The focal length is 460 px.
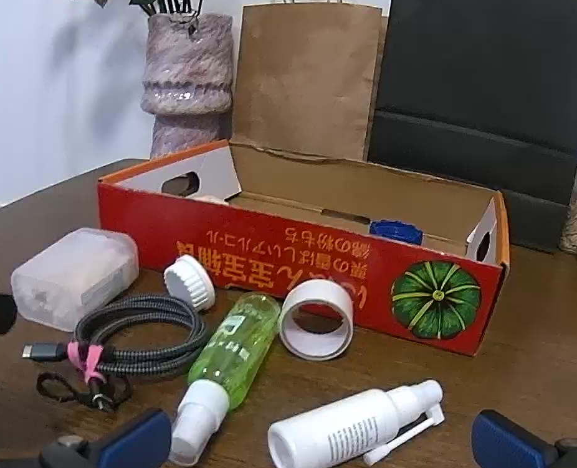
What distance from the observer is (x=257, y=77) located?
24.97 inches

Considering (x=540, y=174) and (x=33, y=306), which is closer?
(x=33, y=306)

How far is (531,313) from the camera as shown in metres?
0.356

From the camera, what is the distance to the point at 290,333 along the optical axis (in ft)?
0.921

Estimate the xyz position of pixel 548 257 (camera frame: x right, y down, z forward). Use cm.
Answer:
(30.8, 2.0, 49.0)

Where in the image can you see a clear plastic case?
(72, 277)

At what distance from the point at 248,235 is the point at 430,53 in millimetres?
334

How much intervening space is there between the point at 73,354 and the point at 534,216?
50.2 cm

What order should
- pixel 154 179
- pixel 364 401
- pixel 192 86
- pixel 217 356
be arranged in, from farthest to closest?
pixel 192 86 → pixel 154 179 → pixel 217 356 → pixel 364 401

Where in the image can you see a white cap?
(190, 279)

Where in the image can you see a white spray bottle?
(353, 430)

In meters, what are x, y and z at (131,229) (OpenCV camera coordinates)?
(-0.130, -0.006, 0.371)

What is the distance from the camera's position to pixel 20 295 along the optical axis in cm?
28.7

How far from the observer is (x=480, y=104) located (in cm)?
49.1

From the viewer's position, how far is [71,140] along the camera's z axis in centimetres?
85.2

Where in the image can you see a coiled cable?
[135,337]

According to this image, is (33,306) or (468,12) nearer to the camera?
(33,306)

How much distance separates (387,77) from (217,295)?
0.338 meters

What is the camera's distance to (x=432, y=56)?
0.497 metres

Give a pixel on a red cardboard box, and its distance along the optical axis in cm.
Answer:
(322, 265), 31.1 cm

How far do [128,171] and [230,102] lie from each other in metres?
0.299

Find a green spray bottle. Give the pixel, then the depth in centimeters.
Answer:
(232, 346), 23.7 centimeters

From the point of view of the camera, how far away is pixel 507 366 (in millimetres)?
282
